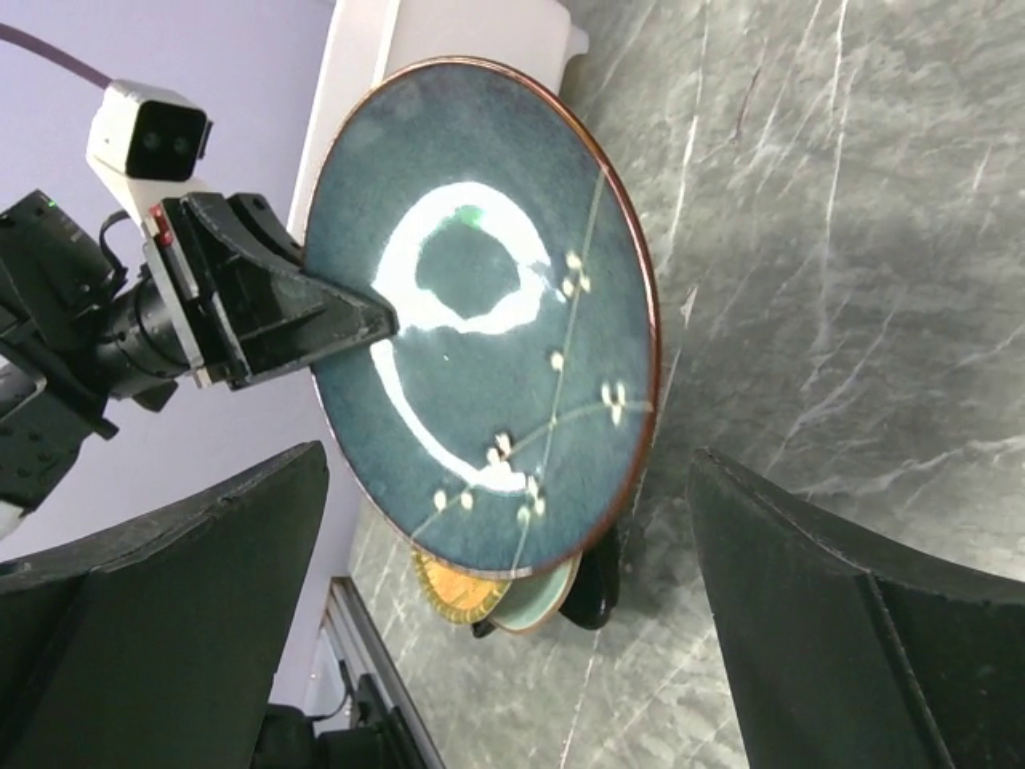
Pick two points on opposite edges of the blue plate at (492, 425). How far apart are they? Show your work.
True span ≈ 20.3 cm
Edges: (461, 59), (506, 578)
Apparent span = √((506 - 461)² + (578 - 59)²) = 521 px
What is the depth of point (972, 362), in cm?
23.9
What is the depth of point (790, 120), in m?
0.33
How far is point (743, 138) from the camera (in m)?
0.36
